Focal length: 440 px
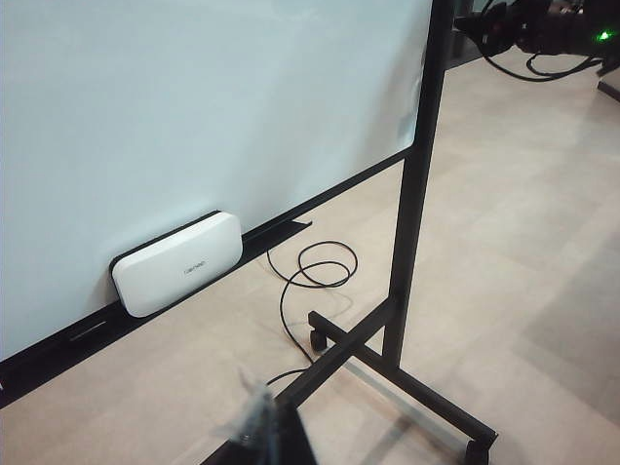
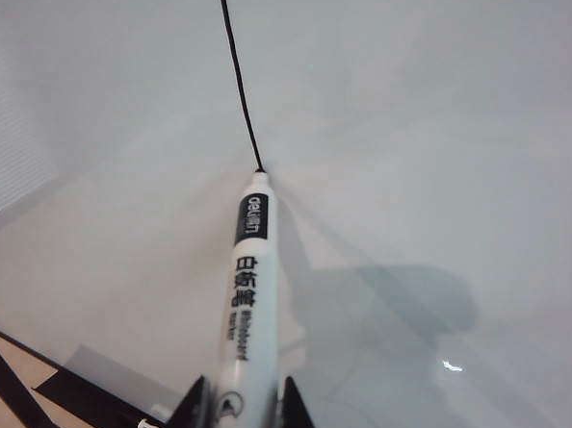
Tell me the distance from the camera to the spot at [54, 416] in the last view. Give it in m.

About 0.92 m

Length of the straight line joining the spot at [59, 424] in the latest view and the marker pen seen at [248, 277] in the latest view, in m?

About 1.01 m

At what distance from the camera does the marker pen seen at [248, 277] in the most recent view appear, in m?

About 0.13 m

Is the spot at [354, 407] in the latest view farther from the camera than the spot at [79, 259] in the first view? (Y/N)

N

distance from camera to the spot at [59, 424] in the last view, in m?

About 0.92 m

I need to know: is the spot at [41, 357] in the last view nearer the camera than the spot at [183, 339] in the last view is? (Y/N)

N

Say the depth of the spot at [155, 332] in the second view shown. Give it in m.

About 0.35 m

